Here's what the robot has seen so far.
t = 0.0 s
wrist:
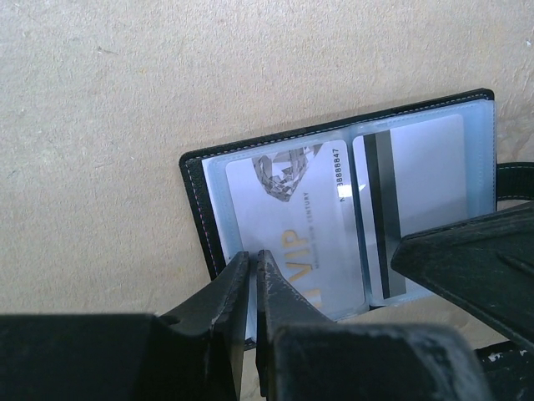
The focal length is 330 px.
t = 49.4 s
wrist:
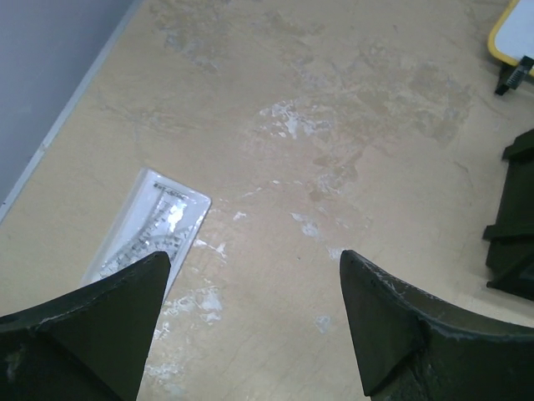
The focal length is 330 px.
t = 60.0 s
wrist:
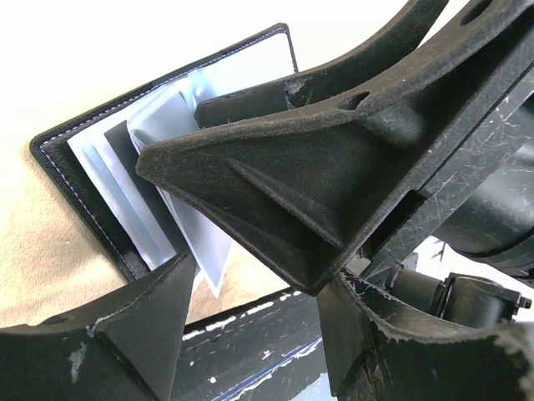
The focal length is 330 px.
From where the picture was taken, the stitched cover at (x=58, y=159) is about 13 cm away.
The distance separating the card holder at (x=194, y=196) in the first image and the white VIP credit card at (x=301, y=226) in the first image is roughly 5 cm.
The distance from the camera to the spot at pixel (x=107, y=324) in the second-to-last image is 9 cm.
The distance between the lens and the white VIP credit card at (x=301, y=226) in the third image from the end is 15 cm.
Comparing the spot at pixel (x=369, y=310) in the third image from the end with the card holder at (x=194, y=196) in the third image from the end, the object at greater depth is the spot at pixel (x=369, y=310) in the third image from the end.
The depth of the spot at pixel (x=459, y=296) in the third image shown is 36 cm.
